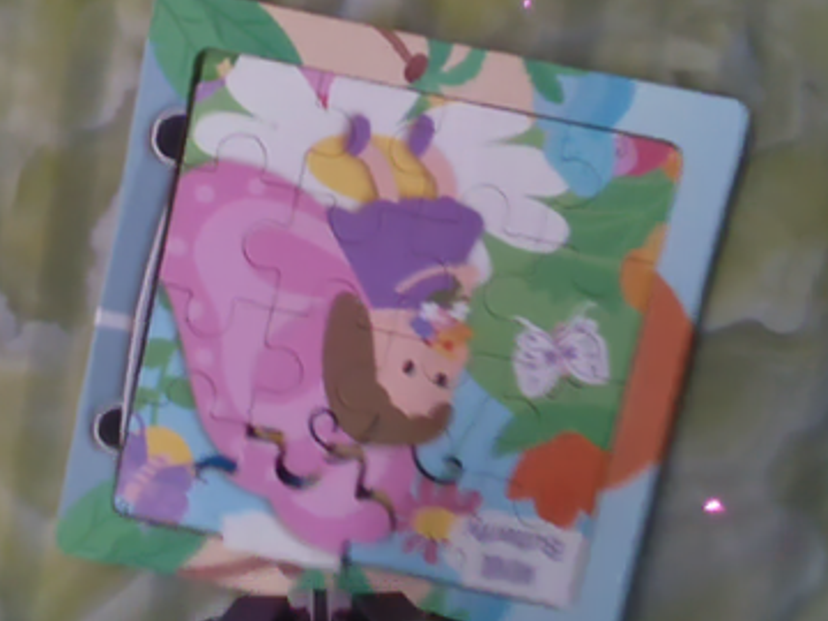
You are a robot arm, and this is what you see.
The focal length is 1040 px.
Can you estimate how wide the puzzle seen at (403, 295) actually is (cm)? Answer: 12.2 cm
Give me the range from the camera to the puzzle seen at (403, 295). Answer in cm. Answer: 26.3 cm
